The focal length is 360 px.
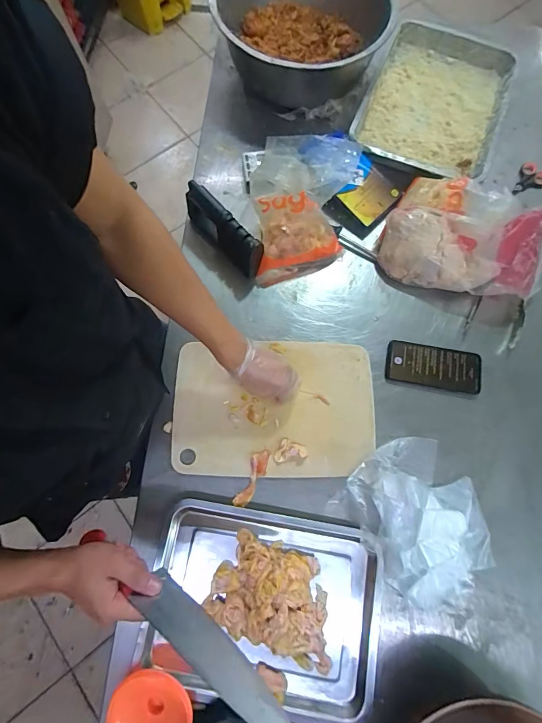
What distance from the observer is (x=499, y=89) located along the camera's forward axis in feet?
2.68

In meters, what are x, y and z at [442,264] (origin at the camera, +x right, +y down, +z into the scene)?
(0.314, -0.178, 0.662)

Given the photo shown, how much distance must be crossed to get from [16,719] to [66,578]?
1298mm

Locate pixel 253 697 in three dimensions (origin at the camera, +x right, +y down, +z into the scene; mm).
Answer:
(-16, 308, 331)

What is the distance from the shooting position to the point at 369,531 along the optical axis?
58.1 centimetres

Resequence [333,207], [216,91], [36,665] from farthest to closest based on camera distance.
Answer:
[36,665]
[216,91]
[333,207]

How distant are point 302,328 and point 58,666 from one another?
1.41 m

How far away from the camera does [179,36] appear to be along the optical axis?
1.98 metres

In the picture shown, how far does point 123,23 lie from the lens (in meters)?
2.01

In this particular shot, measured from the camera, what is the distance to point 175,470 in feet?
2.02

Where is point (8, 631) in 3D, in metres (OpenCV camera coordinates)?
(-0.890, 0.916, 1.225)

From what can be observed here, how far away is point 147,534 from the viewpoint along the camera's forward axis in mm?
580

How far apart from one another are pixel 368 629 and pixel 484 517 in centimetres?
26.3

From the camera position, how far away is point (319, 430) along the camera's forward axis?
2.069ft

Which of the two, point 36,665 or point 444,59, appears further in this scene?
point 36,665

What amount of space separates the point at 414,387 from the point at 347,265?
0.890 ft

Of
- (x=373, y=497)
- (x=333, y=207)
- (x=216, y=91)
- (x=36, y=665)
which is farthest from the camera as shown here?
(x=36, y=665)

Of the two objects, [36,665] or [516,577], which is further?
[36,665]

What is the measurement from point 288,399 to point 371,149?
1.776 ft

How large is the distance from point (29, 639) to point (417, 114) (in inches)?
76.06

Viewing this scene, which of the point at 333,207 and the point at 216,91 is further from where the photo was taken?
the point at 216,91

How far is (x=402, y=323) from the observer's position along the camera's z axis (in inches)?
27.22

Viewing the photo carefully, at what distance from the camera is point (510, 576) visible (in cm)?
58.3
